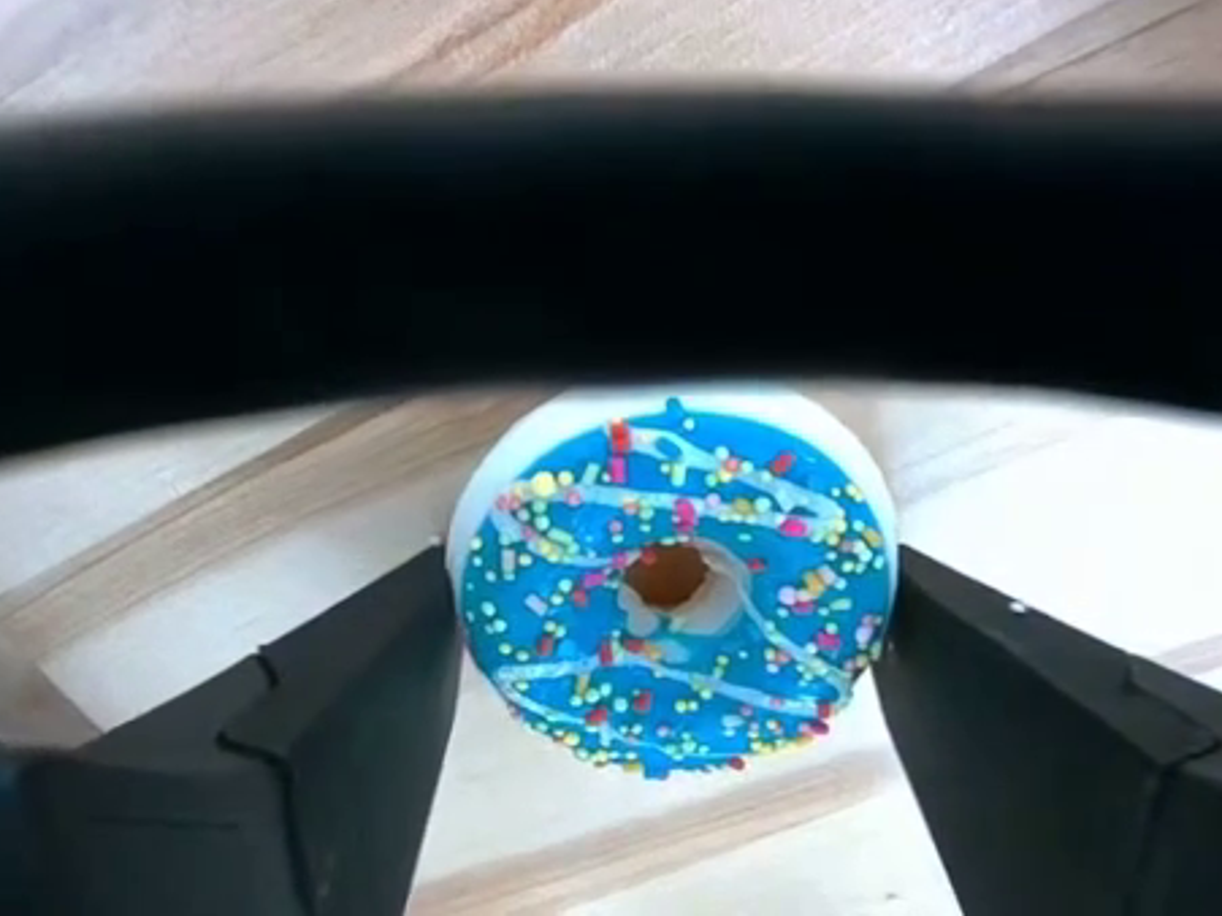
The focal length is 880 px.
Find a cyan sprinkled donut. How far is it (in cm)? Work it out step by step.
Position in the image: (640, 527)
Edges: (455, 592), (899, 571)
Size in pixels = √((899 - 455)² + (592 - 571)²) = 444 px
True size ≈ 4.6 cm
Distance = focal length · true size / size in pixels = 880 · 4.6 / 444 = 9.1 cm
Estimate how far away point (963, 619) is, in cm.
8.2
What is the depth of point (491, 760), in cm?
13.9
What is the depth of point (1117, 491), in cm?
11.5
